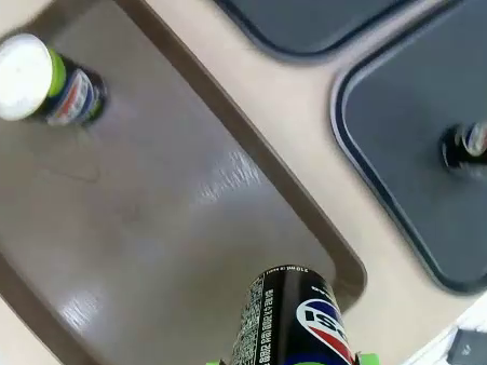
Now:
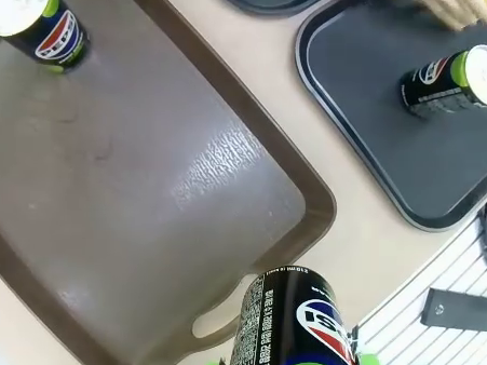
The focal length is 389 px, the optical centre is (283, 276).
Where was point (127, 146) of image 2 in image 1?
[152, 207]
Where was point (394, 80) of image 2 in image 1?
[435, 133]
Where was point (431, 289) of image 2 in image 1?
[459, 330]
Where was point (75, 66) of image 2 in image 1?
[93, 120]
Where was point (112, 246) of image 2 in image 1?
[139, 305]
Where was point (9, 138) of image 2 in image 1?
[29, 192]
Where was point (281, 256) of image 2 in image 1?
hidden
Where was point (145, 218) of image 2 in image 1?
[171, 280]
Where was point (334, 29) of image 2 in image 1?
[373, 79]
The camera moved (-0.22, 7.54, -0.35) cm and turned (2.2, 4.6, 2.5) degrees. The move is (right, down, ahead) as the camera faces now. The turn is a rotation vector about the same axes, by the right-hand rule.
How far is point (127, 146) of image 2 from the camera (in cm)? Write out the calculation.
Same point in image 1: (152, 207)
Lens distortion: too large to triangulate
Depth by eye: about 32.1 cm
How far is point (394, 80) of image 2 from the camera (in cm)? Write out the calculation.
Same point in image 1: (435, 133)
Lens distortion: too large to triangulate
Depth by eye: about 35.5 cm
